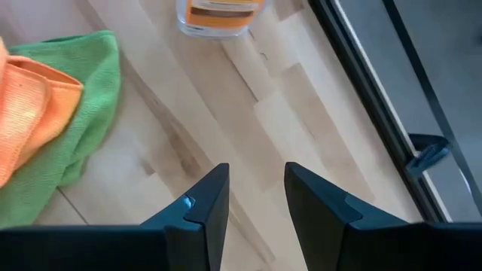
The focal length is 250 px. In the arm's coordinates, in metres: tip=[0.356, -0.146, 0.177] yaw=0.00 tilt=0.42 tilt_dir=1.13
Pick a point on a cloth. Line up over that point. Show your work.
Cloth: pixel (41, 91)
Spot straight below the gripper: (218, 153)
Gap right in the image ≈ -0.158 m
Gap up in the image ≈ 0.057 m
Image right, in the arm's axes = (cos(yaw), sin(yaw)) = (cos(0.00), sin(0.00)) = (1.000, 0.000)
Image up, in the arm's axes = (-sin(yaw), cos(yaw)) = (0.000, 1.000)
Move = gap right * image right + gap up * image up = -0.158 * (1.000, 0.000) + 0.057 * (0.000, 1.000) = (-0.158, 0.057) m
Goal = tip + move = (0.356, -0.146) + (-0.158, 0.057) = (0.198, -0.089) m
Length of the move = sqrt((-0.158)^2 + 0.057^2) = 0.168 m
Lined up before the move (within 0.02 m)? 0.168 >= 0.02, so no
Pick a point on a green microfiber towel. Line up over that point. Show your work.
Green microfiber towel: pixel (83, 56)
Spot straight below the gripper: (218, 153)
Gap right in the image ≈ -0.138 m
Gap up in the image ≈ 0.100 m
Image right, in the arm's axes = (cos(yaw), sin(yaw)) = (cos(0.00), sin(0.00)) = (1.000, 0.000)
Image up, in the arm's axes = (-sin(yaw), cos(yaw)) = (0.000, 1.000)
Move = gap right * image right + gap up * image up = -0.138 * (1.000, 0.000) + 0.100 * (0.000, 1.000) = (-0.138, 0.100) m
Goal = tip + move = (0.356, -0.146) + (-0.138, 0.100) = (0.218, -0.046) m
Length of the move = sqrt((-0.138)^2 + 0.100^2) = 0.170 m
Lined up before the move (within 0.02 m)? 0.170 >= 0.02, so no
